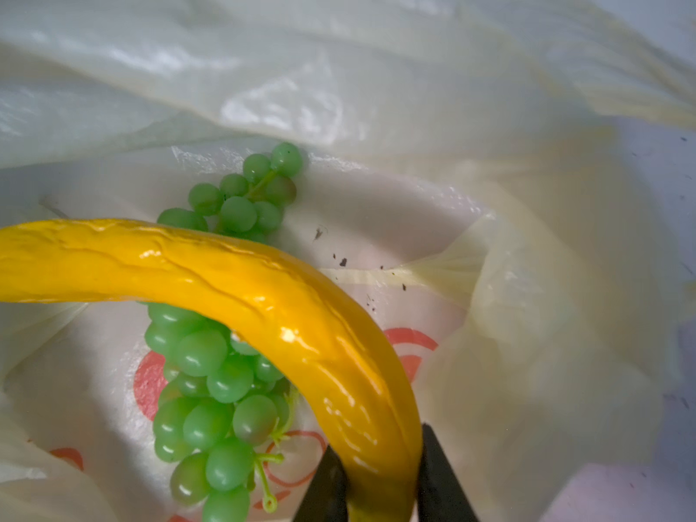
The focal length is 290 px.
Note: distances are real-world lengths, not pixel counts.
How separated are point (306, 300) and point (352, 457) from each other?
0.038m

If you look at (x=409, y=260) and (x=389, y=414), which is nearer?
(x=389, y=414)

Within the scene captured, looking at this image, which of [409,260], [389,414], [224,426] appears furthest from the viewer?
[409,260]

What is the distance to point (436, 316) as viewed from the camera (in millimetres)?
171

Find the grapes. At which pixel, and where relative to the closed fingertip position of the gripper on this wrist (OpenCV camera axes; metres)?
[211,383], offset (-0.069, -0.003, 0.040)

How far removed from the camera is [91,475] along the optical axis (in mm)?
175

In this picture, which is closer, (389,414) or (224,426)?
(389,414)

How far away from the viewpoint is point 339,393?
0.071 m

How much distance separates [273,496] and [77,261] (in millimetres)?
144

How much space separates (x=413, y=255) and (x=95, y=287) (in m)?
0.143

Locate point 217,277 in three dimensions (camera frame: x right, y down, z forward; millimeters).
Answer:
(-33, 4, 78)

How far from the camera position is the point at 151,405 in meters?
0.180

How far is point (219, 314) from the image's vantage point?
0.259 ft

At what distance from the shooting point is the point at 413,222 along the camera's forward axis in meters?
0.182

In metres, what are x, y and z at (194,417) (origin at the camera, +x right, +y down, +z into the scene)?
(-0.067, 0.065, 0.135)

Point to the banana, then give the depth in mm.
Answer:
(270,299), 76 mm

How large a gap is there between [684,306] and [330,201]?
8.85 inches

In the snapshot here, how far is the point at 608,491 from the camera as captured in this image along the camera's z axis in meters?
0.144

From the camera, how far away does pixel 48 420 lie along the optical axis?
0.184m
